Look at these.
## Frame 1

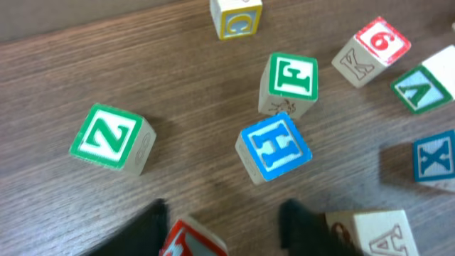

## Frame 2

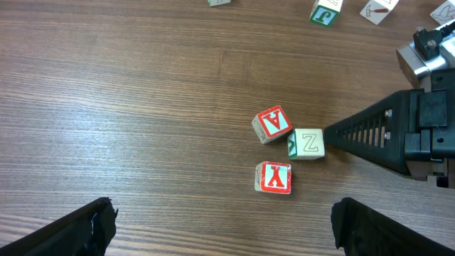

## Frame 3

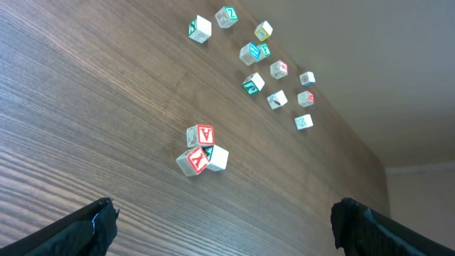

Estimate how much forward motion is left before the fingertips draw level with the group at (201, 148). about 212 millimeters
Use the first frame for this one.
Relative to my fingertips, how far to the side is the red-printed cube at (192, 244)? left by 15 millimeters
